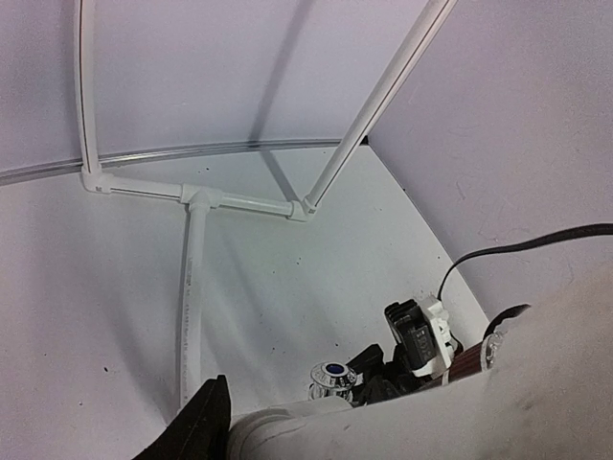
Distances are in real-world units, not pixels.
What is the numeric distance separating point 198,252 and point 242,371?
0.187 meters

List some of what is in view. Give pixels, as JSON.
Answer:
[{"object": "white pipe", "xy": [402, 422]}]

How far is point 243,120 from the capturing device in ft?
2.070

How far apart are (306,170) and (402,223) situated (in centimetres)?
24.8

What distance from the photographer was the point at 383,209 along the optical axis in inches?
28.32

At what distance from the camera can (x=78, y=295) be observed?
0.364m

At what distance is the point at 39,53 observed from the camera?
0.311 m

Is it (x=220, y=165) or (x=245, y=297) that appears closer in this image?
(x=245, y=297)

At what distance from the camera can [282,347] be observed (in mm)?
443

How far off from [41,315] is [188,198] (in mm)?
296

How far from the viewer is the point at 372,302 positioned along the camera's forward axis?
0.552m

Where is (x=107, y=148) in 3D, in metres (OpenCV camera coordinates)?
(-0.345, -0.138, 0.511)

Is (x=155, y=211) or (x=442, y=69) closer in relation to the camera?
(x=155, y=211)

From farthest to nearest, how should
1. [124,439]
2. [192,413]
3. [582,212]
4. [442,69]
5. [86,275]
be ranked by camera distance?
[442,69], [582,212], [86,275], [124,439], [192,413]

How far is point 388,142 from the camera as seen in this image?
2.810 ft

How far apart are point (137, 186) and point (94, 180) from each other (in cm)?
7.5

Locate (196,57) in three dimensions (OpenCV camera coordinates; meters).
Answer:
(-0.165, -0.270, 0.465)

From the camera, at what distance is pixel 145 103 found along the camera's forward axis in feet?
1.591
